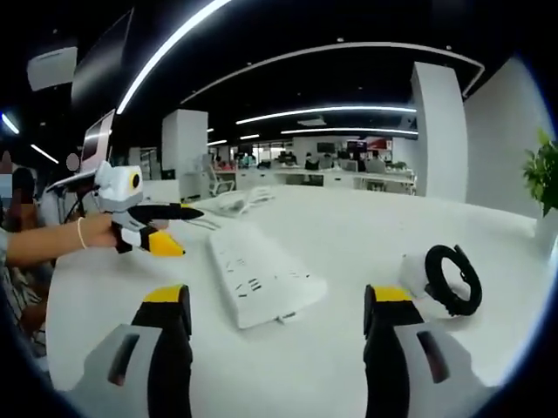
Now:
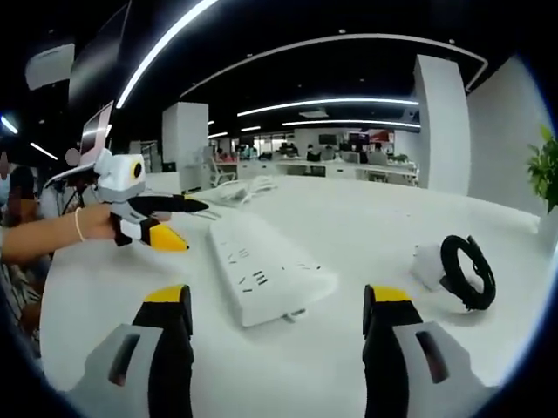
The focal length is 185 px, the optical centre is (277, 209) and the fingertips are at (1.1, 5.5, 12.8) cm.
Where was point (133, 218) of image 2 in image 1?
[133, 226]
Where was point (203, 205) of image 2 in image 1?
[200, 212]
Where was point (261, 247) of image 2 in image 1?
[258, 256]
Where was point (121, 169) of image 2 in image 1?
[120, 180]
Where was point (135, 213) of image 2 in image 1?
[135, 222]
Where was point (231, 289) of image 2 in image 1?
[229, 295]
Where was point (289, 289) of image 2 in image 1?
[281, 295]
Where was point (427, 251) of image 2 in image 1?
[414, 260]
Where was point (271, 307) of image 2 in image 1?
[264, 311]
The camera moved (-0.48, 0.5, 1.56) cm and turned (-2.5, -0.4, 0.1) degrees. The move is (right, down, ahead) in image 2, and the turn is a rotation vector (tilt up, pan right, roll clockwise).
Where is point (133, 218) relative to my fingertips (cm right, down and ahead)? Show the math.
Same point in image 1: (133, 226)
Lens distortion: too large to triangulate
Depth ≈ 19.2 cm
Right of the camera ≈ -19.2 cm
Down from the camera ≈ 1.2 cm
Offset = (right, down, depth) - fingertips = (-19.2, 1.2, 19.2) - (1.1, 5.5, 12.8) = (-20.3, -4.3, 6.4) cm
Would the fingertips close on that exact spot? no
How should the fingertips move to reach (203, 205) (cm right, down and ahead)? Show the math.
Same point in image 1: (200, 212)
Lens distortion: small
Without the rotation = (200, 212) rotated by (2.5, 0.4, -0.1) degrees = (201, 204)
Parallax in x = 201 - 203 = -2 px, too small to triangulate
Depth ≈ 31.1 cm
Right of the camera ≈ -13.1 cm
Down from the camera ≈ -0.7 cm
Offset = (right, down, depth) - fingertips = (-13.1, -0.7, 31.1) - (1.1, 5.5, 12.8) = (-14.2, -6.2, 18.3) cm
Would the fingertips close on that exact spot? no
